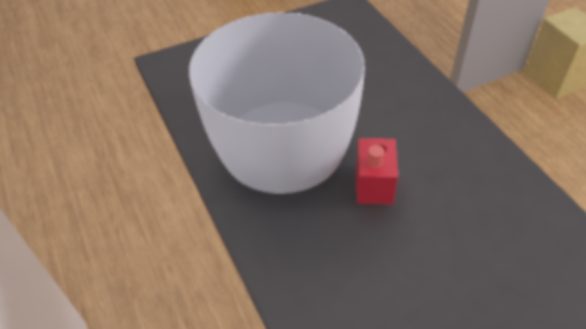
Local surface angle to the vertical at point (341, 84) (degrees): 8
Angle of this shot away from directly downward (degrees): 41
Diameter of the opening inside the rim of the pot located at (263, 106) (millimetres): 243
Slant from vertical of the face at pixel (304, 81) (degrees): 11
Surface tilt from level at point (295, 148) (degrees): 87
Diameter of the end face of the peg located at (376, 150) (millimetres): 21
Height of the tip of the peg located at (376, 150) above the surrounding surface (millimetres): 26
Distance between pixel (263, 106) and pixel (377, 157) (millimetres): 277
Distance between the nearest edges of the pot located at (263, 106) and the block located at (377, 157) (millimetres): 12
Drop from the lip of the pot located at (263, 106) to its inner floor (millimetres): 168
